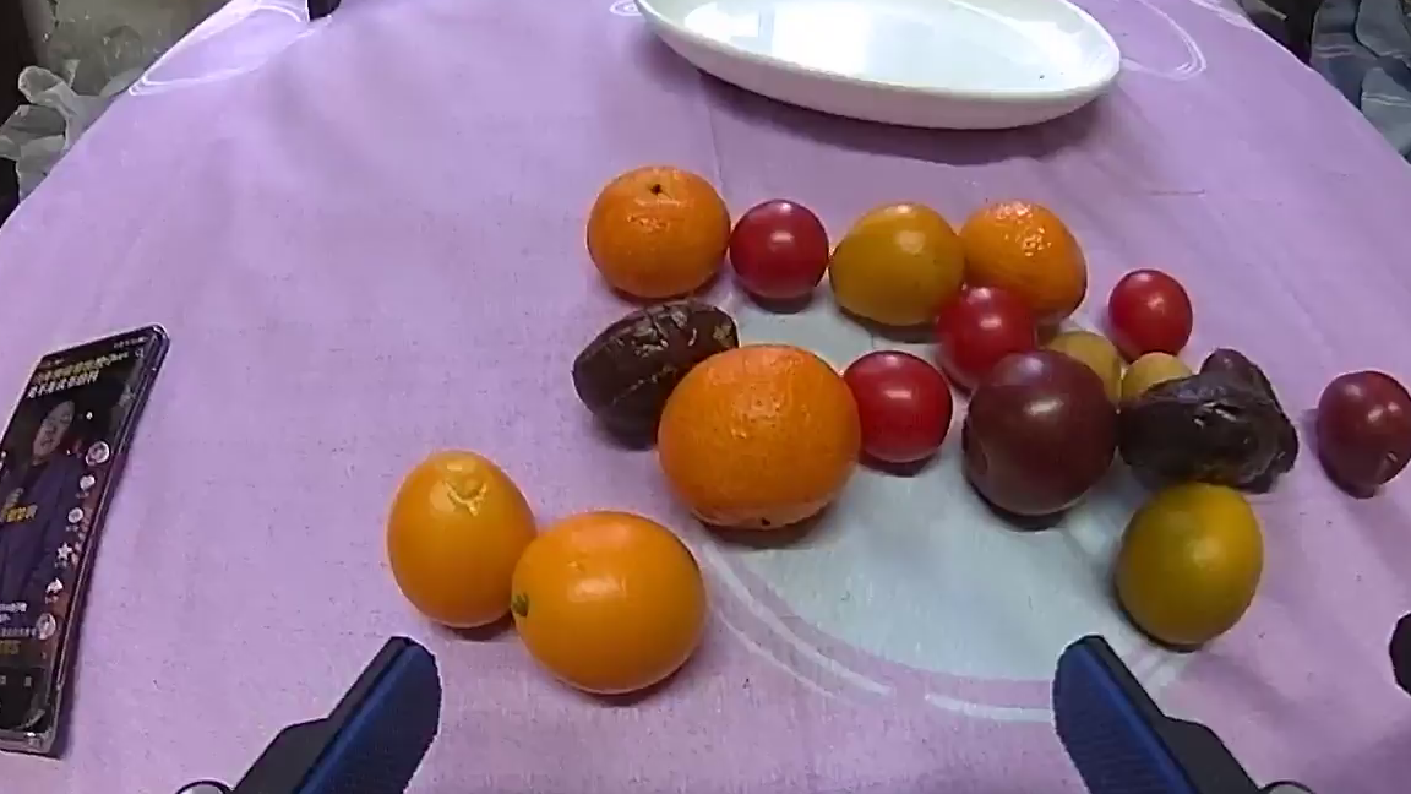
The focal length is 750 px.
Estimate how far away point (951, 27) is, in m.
0.375
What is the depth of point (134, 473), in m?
0.181
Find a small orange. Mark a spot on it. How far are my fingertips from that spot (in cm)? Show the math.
Where the fingertips would meet: pixel (742, 633), depth ≈ 13.1 cm
Small orange: pixel (758, 429), depth ≈ 15.7 cm
Ahead = object depth − fingertip depth = 15.7 − 13.1 = 2.6 cm
Right of the fingertips ≈ 0.3 cm
Down from the fingertips ≈ -3.6 cm
Straight-line distance = √(ahead² + right² + down²) = √(2.6² + 0.3² + (-3.6)²) = 4.5 cm
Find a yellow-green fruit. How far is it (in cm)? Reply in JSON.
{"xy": [1194, 556], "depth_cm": 14.5}
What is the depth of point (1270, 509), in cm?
18.8
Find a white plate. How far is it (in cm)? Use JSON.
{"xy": [881, 31], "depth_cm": 36.4}
